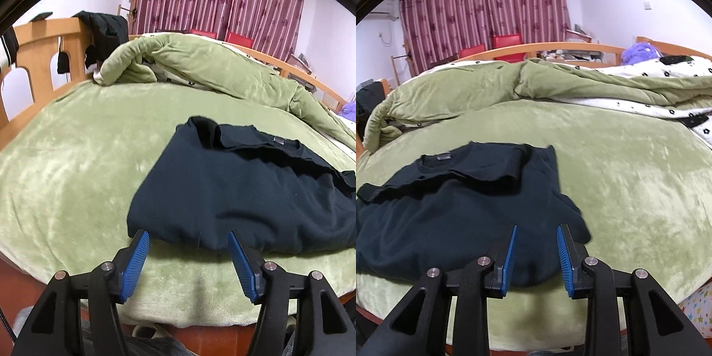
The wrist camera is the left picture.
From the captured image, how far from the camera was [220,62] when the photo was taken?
60.9 cm

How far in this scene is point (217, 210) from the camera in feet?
0.57

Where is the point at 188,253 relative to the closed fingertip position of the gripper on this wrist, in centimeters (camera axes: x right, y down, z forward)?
(0.3, 4.2, 5.5)

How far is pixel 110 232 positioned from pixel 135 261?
0.389ft

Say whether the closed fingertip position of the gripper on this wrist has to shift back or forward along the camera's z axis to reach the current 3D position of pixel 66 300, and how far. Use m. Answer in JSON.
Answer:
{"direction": "back", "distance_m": 0.079}

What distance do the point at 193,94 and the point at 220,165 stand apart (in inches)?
17.66

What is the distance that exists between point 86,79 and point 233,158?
2.770 feet

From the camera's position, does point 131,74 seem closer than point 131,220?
No

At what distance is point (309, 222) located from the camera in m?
0.16

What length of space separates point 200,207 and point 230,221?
37mm

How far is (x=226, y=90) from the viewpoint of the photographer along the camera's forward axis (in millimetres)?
621

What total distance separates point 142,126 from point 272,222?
12.79 inches

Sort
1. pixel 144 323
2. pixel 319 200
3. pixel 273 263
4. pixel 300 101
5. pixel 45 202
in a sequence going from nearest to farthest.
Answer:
pixel 273 263
pixel 144 323
pixel 45 202
pixel 319 200
pixel 300 101

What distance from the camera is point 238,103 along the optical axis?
0.57 m

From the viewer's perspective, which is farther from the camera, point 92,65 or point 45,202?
point 92,65

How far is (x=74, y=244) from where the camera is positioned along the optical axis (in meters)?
0.17

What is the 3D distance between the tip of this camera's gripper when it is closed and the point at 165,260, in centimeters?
7.0

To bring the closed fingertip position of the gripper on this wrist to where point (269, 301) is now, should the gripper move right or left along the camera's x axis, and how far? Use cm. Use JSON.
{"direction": "right", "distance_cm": 2.8}

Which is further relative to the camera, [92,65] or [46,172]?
[92,65]

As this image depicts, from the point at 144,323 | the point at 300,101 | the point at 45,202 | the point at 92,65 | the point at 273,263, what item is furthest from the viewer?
the point at 92,65

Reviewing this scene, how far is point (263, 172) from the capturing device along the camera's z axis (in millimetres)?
238

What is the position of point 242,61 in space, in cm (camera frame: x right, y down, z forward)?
(31.4, -61.1, 66.8)

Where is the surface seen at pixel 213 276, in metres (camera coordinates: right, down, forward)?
(0.039, 0.111, 0.164)

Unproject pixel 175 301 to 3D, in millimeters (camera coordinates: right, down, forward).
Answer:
(-5, 131, 144)

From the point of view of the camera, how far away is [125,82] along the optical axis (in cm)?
65.9

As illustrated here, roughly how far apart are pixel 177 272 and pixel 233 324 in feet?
0.32

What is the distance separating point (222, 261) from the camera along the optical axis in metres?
0.18
